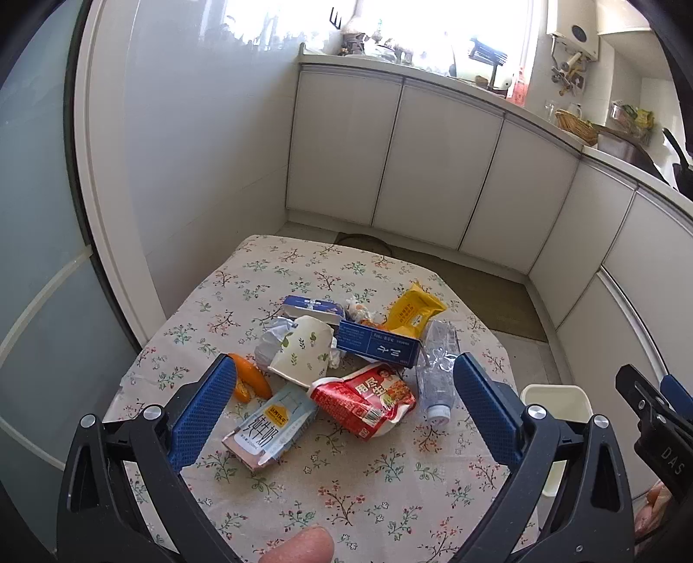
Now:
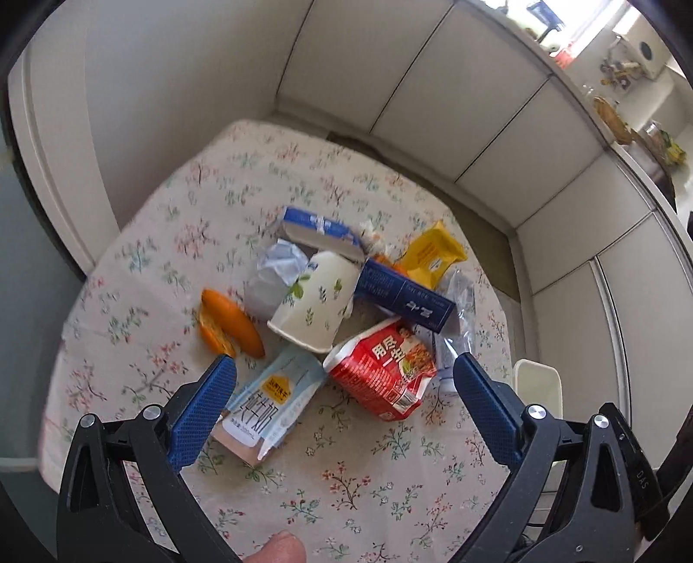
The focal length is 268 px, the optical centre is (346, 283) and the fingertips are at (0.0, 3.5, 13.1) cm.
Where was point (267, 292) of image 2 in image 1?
[269, 349]
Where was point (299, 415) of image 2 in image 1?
[294, 436]
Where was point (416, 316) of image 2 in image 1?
[388, 357]
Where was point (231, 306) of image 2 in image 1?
[249, 365]
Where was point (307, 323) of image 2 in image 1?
[293, 363]
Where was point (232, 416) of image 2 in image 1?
[242, 432]
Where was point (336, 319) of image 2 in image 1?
[318, 362]
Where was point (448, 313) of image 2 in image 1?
[414, 350]
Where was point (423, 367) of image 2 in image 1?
[403, 398]
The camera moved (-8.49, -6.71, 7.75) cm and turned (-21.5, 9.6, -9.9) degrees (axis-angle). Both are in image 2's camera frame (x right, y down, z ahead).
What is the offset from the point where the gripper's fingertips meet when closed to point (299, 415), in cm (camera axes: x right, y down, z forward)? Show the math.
In image 1: (294, 436)
Lens distortion: too large to triangulate
Depth ≈ 21.7 cm
Right of the camera ≈ -4.2 cm
Down from the camera ≈ 11.9 cm
From the fingertips = (right, down, depth) − fingertips = (-4.2, 11.9, 21.7) − (0.0, 3.5, 13.1) = (-4.2, 8.4, 8.6) cm
Is that point where the fingertips would close? no
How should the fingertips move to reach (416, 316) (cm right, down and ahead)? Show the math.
In image 1: (388, 357)
Lens distortion: small
Corrected for the turn = (388, 357) rotated by (21.5, -9.6, 9.9) degrees = (338, 257)
Shift in x = 338 − 416 = -78 px
Pixels from centre = 338 − 346 = -8 px
Depth = (focal length × move right − pixels from centre × move ahead) ÷ shift = (268 × (-8.49) − (-8) × 7.75) ÷ (-78) = (-2275.32 − (-62)) ÷ (-78) = -2213.32 ÷ (-78) = 28.4 cm
Right of the camera ≈ 7.7 cm
Down from the camera ≈ 3.6 cm
From the fingertips = (right, down, depth) − fingertips = (7.7, 3.6, 28.4) − (0.0, 3.5, 13.1) = (7.7, 0.1, 15.3) cm
Is that point where the fingertips would close? no
